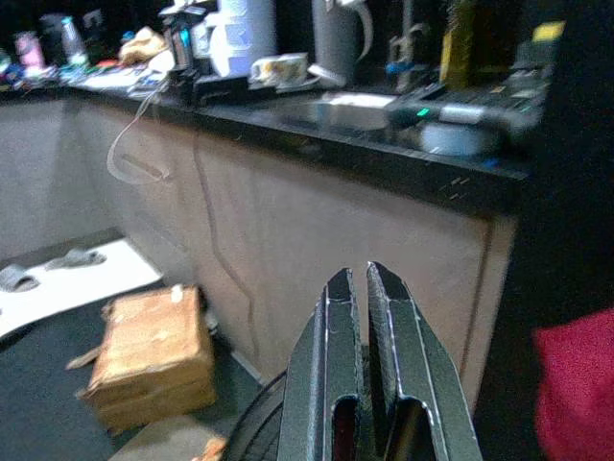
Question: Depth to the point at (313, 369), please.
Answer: approx. 7.2 centimetres

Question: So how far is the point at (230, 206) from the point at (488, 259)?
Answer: approx. 64.9 centimetres

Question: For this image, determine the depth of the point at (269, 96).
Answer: approx. 104.1 centimetres

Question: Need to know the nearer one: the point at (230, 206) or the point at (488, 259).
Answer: the point at (488, 259)

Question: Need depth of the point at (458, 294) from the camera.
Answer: approx. 50.7 centimetres

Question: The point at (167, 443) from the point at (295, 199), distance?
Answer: approx. 77.6 centimetres

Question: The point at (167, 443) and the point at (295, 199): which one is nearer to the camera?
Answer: the point at (295, 199)

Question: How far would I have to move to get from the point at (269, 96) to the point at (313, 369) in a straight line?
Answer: approx. 104.8 centimetres

